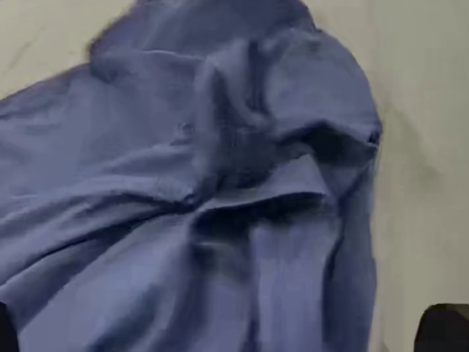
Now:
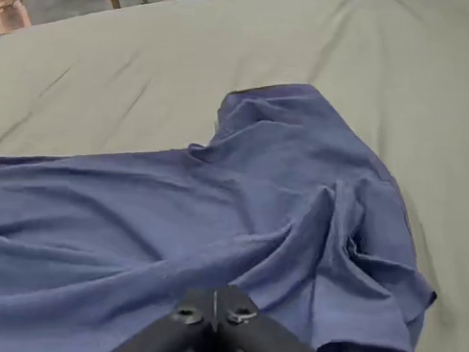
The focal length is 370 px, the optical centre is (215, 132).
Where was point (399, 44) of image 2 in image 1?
out of view
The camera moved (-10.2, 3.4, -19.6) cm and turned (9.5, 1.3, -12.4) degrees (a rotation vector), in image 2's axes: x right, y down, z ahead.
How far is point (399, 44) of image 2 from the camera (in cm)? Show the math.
Match in image 1: out of view, so can't triangulate
Depth ≈ 59.4 cm
